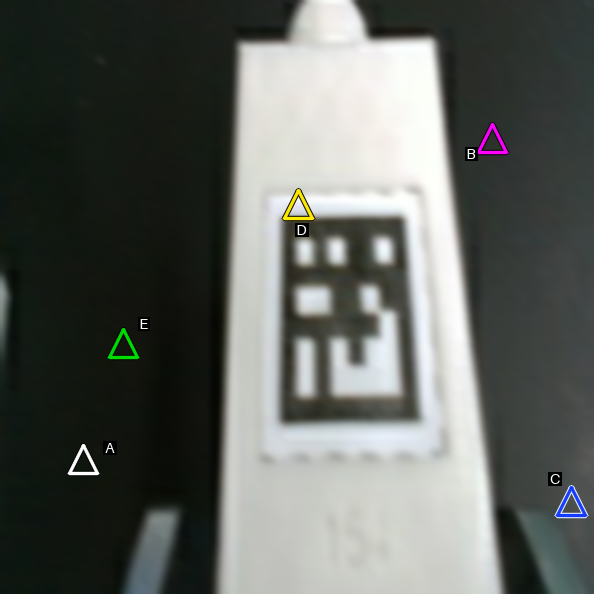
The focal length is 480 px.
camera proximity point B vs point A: point A
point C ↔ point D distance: 6.8 cm
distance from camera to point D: 6.8 cm
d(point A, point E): 1.5 cm
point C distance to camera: 9.4 cm
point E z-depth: 10.6 cm
